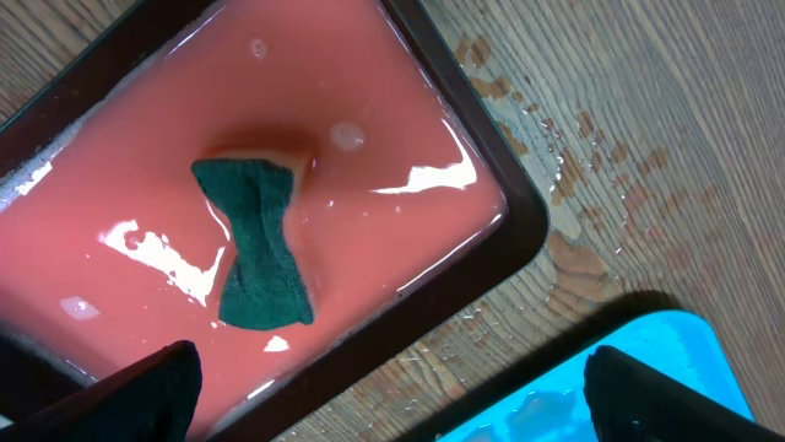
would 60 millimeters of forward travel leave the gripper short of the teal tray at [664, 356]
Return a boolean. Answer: True
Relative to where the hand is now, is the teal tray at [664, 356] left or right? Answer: Going by the photo, right.
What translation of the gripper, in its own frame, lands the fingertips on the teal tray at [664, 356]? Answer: Shift 194 millimeters right, 138 millimeters down and 141 millimeters forward.
